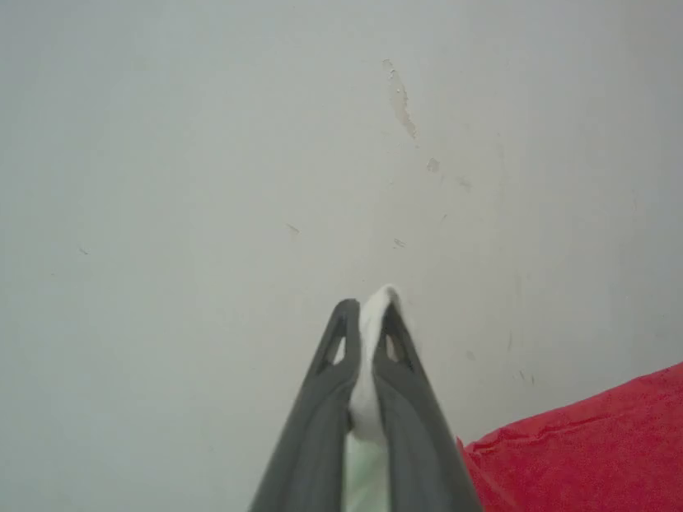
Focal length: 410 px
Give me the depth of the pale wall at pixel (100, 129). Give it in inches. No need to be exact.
Roughly 16 inches.
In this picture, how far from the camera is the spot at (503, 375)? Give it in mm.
Roughly 497 millimetres.
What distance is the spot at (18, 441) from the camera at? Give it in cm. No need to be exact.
Roughly 41 centimetres.
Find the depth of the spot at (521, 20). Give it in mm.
Roughly 474 millimetres.
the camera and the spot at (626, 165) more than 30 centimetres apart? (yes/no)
Yes.
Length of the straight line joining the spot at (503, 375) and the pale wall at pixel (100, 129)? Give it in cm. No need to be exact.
Roughly 52 centimetres.
